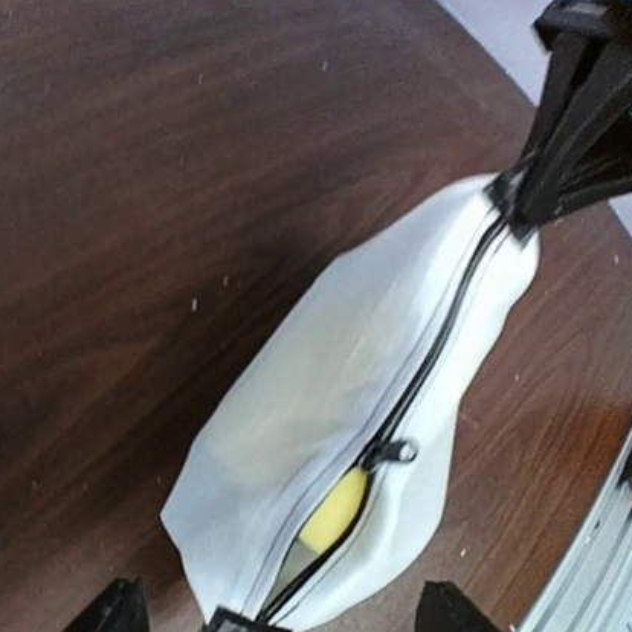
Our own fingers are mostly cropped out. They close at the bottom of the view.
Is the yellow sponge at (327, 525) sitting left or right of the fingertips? right
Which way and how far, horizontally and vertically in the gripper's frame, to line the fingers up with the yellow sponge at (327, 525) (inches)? right by 0.6, down by 1.2
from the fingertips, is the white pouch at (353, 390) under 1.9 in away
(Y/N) N.
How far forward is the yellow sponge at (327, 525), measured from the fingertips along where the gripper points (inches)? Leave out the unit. 2.2
